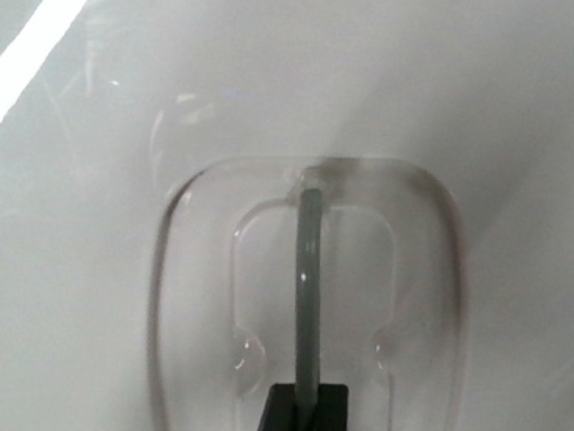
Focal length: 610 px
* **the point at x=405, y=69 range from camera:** 17.6 centimeters.
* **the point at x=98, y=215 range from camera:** 18.9 centimeters.
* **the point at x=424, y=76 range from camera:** 17.7 centimeters.
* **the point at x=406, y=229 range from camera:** 19.0 centimeters.
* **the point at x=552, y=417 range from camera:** 20.3 centimeters.
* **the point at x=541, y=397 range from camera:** 20.2 centimeters.
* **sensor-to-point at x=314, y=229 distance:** 17.0 centimeters.
